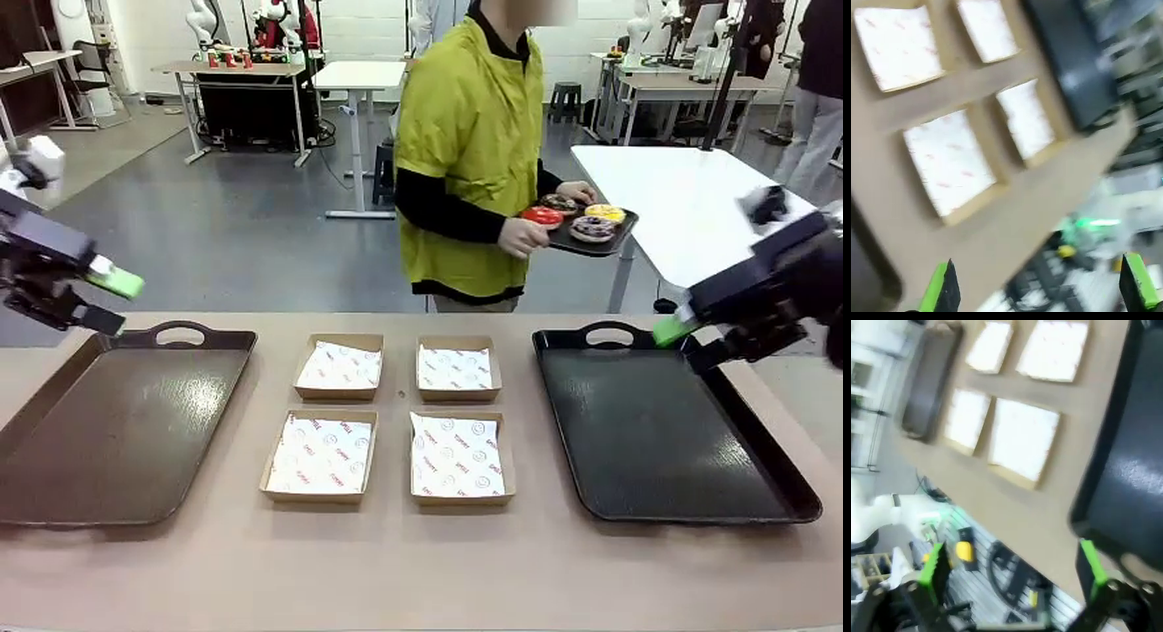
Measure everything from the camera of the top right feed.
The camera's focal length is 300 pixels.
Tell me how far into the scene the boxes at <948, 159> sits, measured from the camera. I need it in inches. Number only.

17.2

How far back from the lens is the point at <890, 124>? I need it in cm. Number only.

38.3

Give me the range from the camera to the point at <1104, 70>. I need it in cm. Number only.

83.9

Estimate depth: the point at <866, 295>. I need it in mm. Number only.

309

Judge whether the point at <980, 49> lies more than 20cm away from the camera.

yes

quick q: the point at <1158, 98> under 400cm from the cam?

yes

